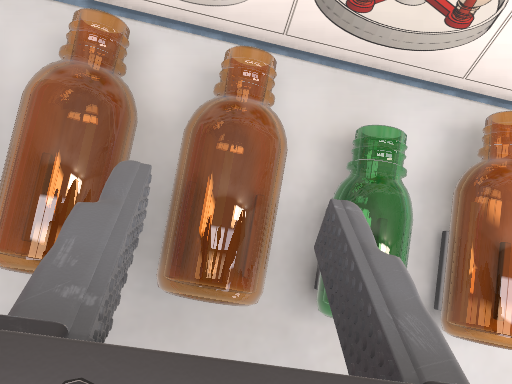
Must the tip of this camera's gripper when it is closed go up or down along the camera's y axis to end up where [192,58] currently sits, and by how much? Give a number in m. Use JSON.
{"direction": "up", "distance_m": 0.071}

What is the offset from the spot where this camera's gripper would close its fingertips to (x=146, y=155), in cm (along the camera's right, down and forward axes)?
(-4.6, -2.2, 7.0)

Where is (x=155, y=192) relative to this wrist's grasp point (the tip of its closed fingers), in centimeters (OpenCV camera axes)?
(-4.1, -0.5, 6.9)

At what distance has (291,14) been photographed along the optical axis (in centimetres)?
23.1

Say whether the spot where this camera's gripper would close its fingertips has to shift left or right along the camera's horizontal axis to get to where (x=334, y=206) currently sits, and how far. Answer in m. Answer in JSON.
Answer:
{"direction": "right", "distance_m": 0.031}

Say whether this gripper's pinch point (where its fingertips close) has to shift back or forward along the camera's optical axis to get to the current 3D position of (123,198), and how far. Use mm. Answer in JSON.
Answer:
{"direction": "back", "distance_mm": 31}

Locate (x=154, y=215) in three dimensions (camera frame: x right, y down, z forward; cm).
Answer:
(-4.7, 1.1, 22.0)

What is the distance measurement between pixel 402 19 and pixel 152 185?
5.72 inches

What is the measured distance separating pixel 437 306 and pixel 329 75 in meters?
0.13

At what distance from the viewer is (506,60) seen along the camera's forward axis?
0.801 ft

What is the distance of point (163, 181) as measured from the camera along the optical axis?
223 mm

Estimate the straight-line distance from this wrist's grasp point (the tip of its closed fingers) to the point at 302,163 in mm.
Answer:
90

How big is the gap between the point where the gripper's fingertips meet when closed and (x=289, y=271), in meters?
0.09

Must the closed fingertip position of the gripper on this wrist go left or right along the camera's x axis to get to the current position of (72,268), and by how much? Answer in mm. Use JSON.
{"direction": "left", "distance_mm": 30}

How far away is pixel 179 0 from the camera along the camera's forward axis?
9.03 inches

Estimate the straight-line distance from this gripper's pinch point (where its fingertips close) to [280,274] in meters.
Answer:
0.08

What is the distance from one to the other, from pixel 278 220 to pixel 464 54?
0.13 metres

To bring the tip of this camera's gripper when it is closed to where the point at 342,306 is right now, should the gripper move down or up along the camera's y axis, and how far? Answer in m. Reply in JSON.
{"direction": "down", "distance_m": 0.025}

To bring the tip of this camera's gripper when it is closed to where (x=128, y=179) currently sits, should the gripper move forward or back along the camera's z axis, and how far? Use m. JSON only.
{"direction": "back", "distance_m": 0.022}

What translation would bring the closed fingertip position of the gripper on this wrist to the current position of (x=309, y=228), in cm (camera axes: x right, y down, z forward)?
(3.2, 1.3, 7.9)
